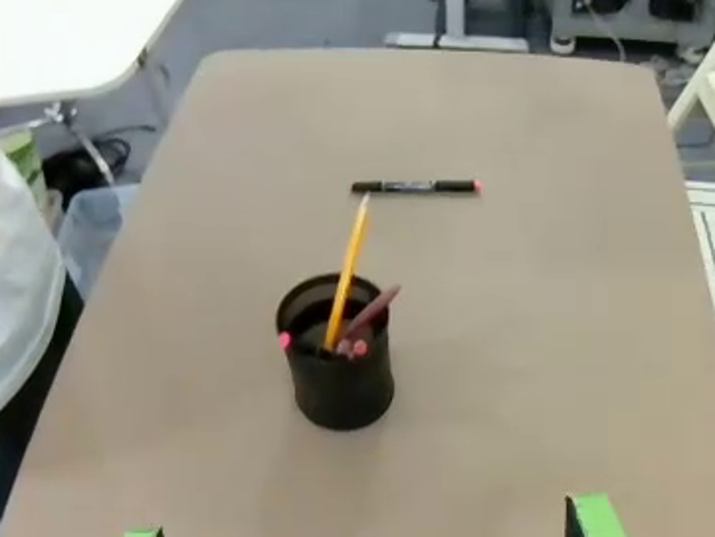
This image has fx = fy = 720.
The surface at 607,187 closer than the yellow-orange pencil at 349,264? -> nope
Find the depth of the surface at 403,18. Report lengths in mm. Digits only. -> 2891
Which of the two, the surface at 539,191 or the surface at 559,470, is further from the camera? -> surface at 539,191
If I'm looking through this camera, how far away is the surface at 690,478 (mm)? Digits only. -> 513
Find the real distance, not the image one, between the surface at 539,191 and the yellow-orange pencil at 349,264. Report lengths in mm. Digits only. -> 298
Could you estimate how far the surface at 678,347 is from the camera (mm)? Digits only. -> 594
does the surface at 614,430 sit further than 1000 mm away from the lens -> nope
I need the actual distance from the surface at 403,18 to the surface at 559,470, not the on-screen one. Report lengths in mm. Digits only. -> 2650
